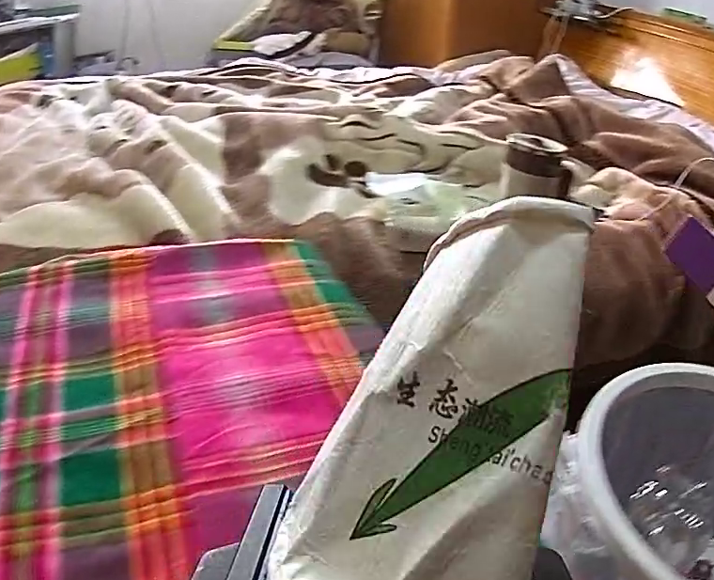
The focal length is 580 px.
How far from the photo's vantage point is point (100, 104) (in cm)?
121.2

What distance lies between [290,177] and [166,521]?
0.607 meters

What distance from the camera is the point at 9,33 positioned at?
1.906 metres

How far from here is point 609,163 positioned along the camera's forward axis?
113.1cm

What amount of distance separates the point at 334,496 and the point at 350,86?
1582mm

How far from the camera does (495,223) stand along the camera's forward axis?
97mm

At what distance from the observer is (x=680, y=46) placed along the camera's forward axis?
1.429 m

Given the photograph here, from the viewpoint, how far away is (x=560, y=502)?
1.045 ft

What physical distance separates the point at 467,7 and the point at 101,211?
1698 millimetres

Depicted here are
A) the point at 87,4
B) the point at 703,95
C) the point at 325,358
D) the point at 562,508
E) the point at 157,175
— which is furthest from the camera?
the point at 87,4

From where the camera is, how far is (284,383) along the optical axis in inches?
13.61

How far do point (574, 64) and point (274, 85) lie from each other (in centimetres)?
99.7

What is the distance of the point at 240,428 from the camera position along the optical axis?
0.309 meters

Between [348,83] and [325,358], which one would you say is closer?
[325,358]

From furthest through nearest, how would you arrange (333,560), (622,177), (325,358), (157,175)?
(622,177) > (157,175) > (325,358) > (333,560)

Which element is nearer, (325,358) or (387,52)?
(325,358)

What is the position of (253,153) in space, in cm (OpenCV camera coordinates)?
(-15.9, -21.0, 86.6)

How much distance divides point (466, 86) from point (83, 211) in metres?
1.180

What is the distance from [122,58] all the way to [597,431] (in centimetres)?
263.1

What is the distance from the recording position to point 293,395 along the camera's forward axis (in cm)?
33.7

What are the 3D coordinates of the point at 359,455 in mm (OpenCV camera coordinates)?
(0, 25, 84)

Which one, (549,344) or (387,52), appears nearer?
(549,344)

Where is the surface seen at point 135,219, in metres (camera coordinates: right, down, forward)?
(-0.266, -0.089, 0.661)
